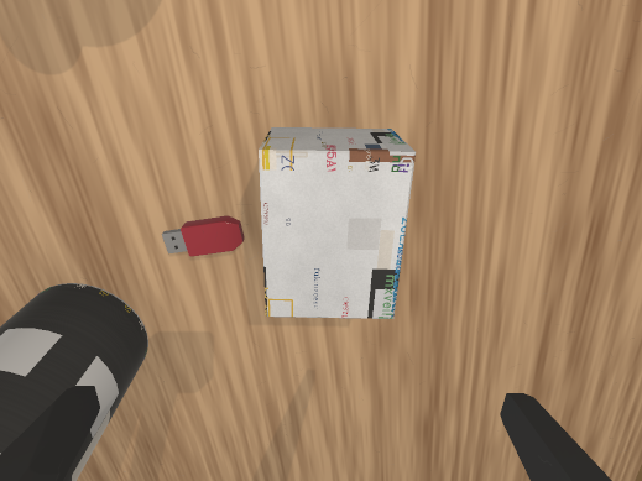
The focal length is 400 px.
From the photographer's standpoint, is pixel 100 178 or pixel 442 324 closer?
pixel 100 178

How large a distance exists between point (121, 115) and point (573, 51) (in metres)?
0.21

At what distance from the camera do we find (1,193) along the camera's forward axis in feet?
0.67

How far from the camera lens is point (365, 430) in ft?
0.93

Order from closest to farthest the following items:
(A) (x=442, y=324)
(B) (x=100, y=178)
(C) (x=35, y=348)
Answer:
(C) (x=35, y=348) < (B) (x=100, y=178) < (A) (x=442, y=324)

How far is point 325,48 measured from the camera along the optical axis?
18.0cm

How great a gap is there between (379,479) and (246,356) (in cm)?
15.5

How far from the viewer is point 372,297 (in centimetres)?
17.3

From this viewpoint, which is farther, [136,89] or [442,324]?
[442,324]

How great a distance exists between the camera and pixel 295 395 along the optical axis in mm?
268

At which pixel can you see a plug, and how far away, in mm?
[205,236], 207 mm

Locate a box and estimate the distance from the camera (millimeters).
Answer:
(333, 220), 158 millimeters

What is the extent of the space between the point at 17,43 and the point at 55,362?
0.14m

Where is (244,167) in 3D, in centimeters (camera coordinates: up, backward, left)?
(3.7, -20.2, 3.9)

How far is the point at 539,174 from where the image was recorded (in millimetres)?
206

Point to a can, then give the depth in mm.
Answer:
[20,390], 157 mm

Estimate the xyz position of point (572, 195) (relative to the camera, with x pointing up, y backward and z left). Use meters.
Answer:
(0.023, -0.211, -0.130)

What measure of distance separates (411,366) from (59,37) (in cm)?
26.0

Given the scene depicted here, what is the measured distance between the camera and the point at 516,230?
8.62 inches

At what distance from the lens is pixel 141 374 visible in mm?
259
